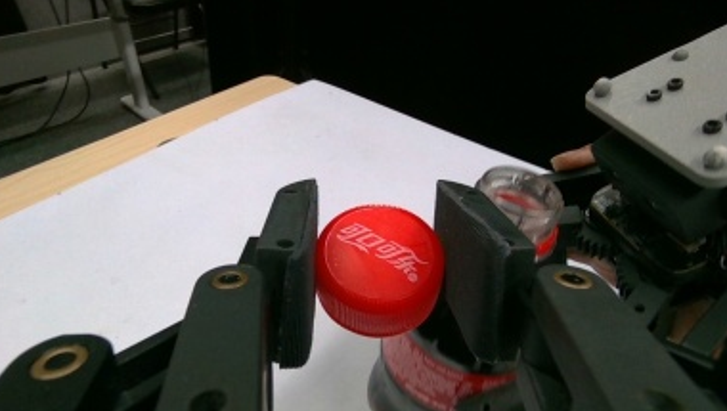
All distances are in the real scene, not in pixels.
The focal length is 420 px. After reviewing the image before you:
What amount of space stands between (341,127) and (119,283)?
326 millimetres

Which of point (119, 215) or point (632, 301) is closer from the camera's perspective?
point (632, 301)

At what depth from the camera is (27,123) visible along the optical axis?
1.48 metres

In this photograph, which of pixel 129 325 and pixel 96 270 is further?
pixel 96 270

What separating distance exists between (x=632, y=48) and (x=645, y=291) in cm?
78.5

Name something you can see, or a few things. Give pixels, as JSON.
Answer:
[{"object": "red cap", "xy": [379, 268]}]

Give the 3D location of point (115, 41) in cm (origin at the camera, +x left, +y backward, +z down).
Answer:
(89.6, -146.8, -59.5)

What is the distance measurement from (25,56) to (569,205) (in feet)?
5.49

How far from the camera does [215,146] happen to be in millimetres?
487

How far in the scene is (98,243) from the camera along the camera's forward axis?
14.03 inches

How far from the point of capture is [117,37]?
1.45 metres

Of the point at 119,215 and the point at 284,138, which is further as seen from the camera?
the point at 284,138

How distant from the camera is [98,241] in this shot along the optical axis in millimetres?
358

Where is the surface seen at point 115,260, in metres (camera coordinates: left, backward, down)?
(0.211, -0.344, 0.047)

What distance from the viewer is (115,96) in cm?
169.8

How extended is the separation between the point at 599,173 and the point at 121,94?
194.6 cm

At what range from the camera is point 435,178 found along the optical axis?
48.6cm

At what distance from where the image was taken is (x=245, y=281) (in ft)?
0.23
